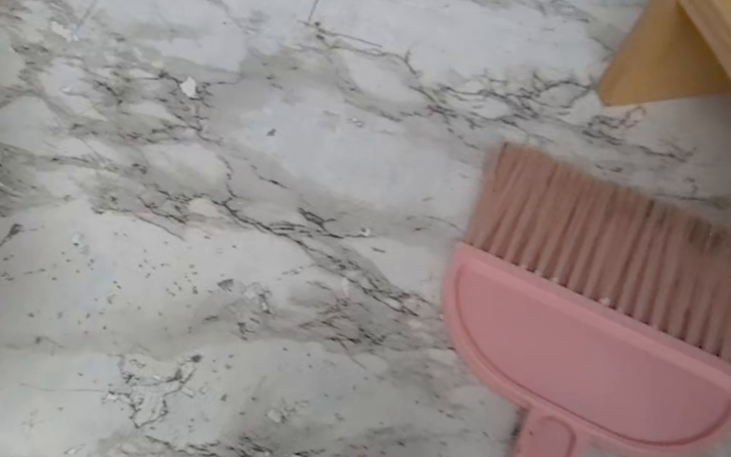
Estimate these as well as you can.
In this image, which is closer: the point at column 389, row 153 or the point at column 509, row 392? the point at column 509, row 392
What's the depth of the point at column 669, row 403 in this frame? approx. 28 cm
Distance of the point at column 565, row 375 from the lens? approx. 28 cm
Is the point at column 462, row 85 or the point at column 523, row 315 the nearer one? the point at column 523, row 315
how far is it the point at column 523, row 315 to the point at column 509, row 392 approx. 3 cm
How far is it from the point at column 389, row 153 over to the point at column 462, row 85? approx. 6 cm
